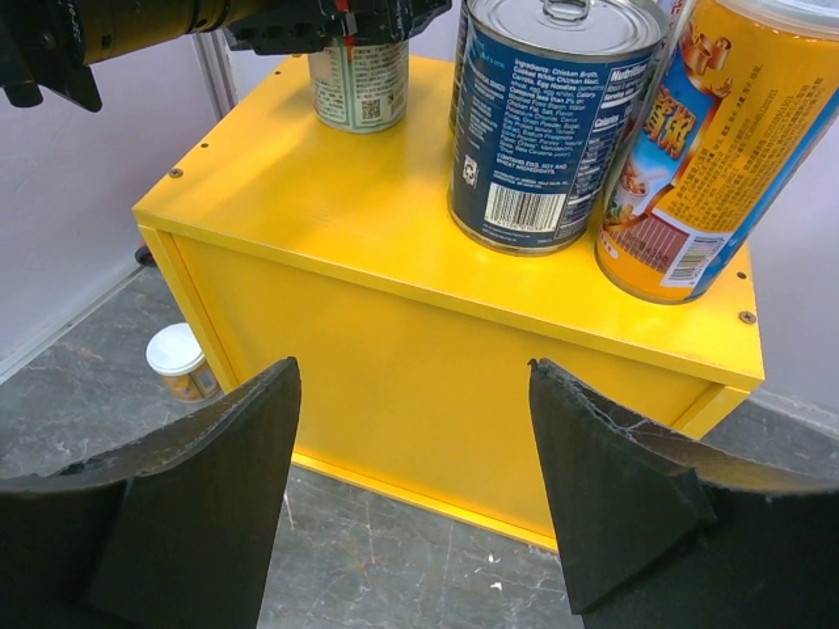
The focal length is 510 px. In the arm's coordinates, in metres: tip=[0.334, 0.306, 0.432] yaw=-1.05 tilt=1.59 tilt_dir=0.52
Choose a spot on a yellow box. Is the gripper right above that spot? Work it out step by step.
Yellow box: pixel (304, 239)
Where the gripper would land: (397, 628)
Error right in the image ≈ -0.058 m
Error up in the image ≈ 0.131 m
Image right, in the arm's axes = (cos(yaw), sin(yaw)) = (cos(-1.05), sin(-1.05)) = (0.498, -0.867)
Image up, in the arm's axes = (-sin(yaw), cos(yaw)) = (0.867, 0.498)
Move = error right × image right + error up × image up = -0.058 × (0.498, -0.867) + 0.131 × (0.867, 0.498) = (0.085, 0.116) m
Goal = tip + move = (0.334, 0.306) + (0.085, 0.116) = (0.419, 0.422) m
Length of the move = √(0.085² + 0.116²) = 0.144 m
Lined up (within 0.02 m)? 0.144 ≥ 0.02, so no
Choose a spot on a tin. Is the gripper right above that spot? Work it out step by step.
Tin: pixel (747, 101)
Where the gripper would land: (397, 628)
Error right in the image ≈ 0.120 m
Error up in the image ≈ 0.094 m
Image right, in the arm's axes = (cos(yaw), sin(yaw)) = (cos(-1.05), sin(-1.05)) = (0.498, -0.867)
Image up, in the arm's axes = (-sin(yaw), cos(yaw)) = (0.867, 0.498)
Move = error right × image right + error up × image up = 0.120 × (0.498, -0.867) + 0.094 × (0.867, 0.498) = (0.141, -0.057) m
Goal = tip + move = (0.334, 0.306) + (0.141, -0.057) = (0.475, 0.249) m
Length of the move = √(0.141² + (-0.057)²) = 0.152 m
Lined up (within 0.02 m)? 0.152 ≥ 0.02, so no
